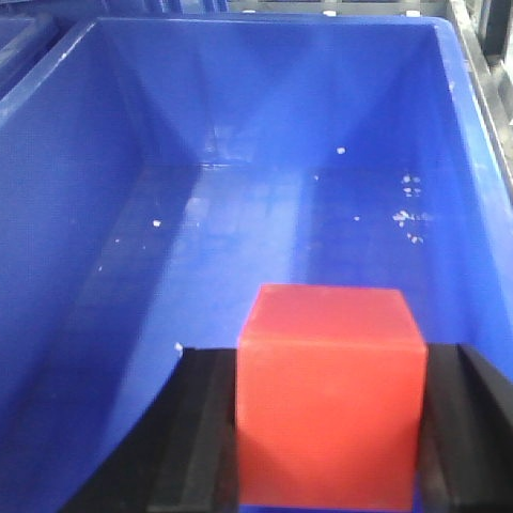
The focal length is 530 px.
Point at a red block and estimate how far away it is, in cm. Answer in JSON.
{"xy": [330, 390], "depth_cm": 9.7}
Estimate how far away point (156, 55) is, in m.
0.529
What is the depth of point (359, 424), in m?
0.099
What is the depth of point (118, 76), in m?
0.543
